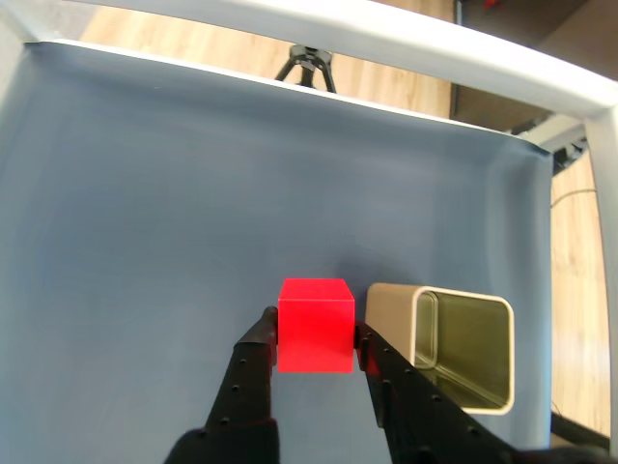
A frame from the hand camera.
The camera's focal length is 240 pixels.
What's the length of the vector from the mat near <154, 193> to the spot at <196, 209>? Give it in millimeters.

Roughly 39 millimeters in a straight line.

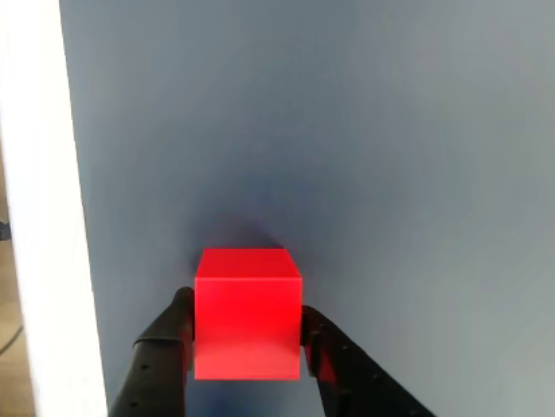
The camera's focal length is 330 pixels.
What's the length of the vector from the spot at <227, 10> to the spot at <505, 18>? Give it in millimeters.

Roughly 123 millimeters in a straight line.

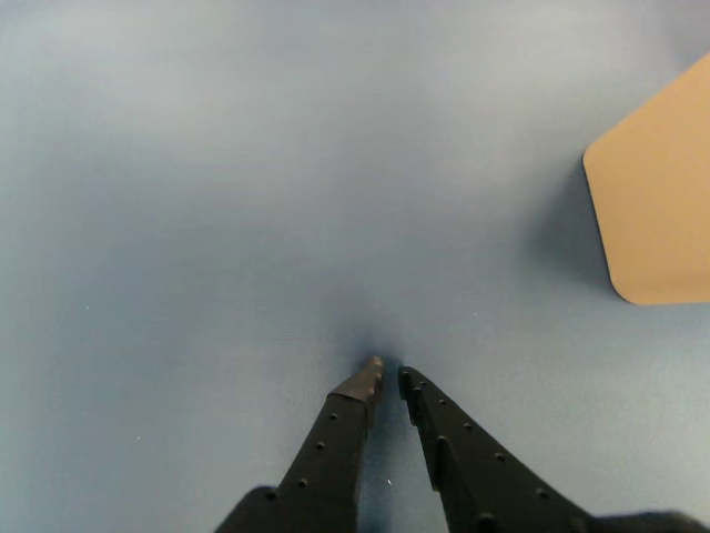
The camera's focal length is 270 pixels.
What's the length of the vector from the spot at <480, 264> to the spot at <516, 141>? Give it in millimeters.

Roughly 64 millimeters in a straight line.

